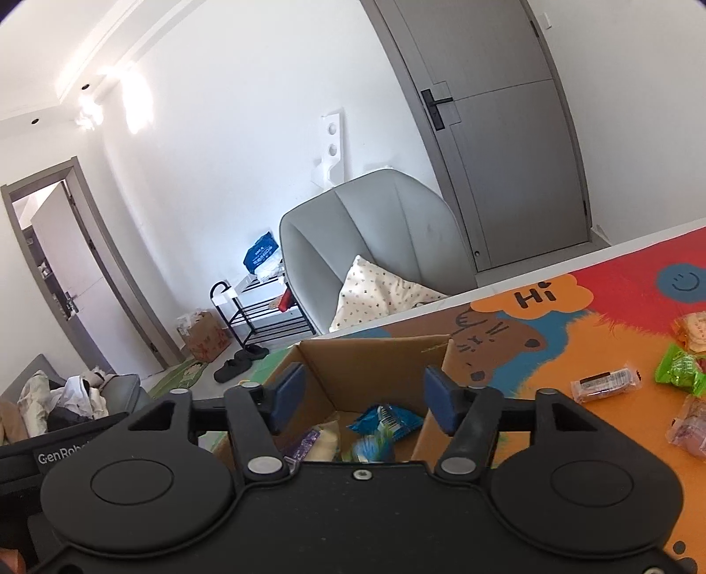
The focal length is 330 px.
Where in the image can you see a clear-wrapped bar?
[605,382]

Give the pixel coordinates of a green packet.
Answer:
(680, 369)

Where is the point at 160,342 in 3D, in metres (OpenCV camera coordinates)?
(-1.724, 0.434, 2.416)

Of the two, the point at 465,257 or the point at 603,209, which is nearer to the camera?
the point at 465,257

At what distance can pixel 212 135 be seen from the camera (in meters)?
1.75

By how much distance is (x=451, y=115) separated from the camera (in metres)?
1.51

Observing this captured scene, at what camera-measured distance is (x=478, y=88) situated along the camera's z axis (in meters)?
1.41

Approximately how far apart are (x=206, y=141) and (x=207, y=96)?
30.1cm

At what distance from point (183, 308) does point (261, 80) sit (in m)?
1.89

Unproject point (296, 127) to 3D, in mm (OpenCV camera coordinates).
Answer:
(-370, -922, 1671)

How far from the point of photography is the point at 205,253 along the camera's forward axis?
2183 millimetres

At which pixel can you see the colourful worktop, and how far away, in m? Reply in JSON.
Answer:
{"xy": [552, 349], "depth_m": 0.299}

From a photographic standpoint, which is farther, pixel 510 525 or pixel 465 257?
pixel 465 257

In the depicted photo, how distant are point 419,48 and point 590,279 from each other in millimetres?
1593

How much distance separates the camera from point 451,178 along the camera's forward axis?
5.498ft

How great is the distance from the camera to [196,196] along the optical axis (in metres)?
1.97

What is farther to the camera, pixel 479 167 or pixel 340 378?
pixel 479 167

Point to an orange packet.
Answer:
(693, 329)

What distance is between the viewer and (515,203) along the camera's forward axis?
1.68 metres

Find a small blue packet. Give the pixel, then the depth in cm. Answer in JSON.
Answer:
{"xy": [388, 422], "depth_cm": 26.6}

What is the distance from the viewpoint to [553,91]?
132.1 centimetres

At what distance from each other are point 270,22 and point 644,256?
79.80 inches
